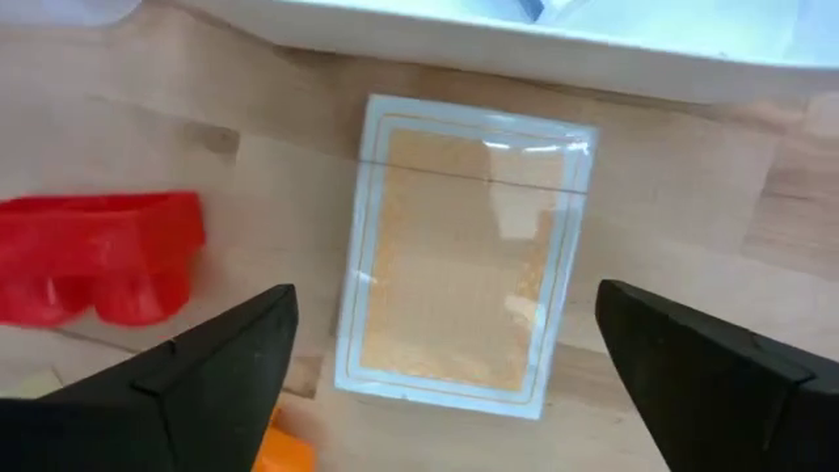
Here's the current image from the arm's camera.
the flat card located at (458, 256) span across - 6.6 centimetres
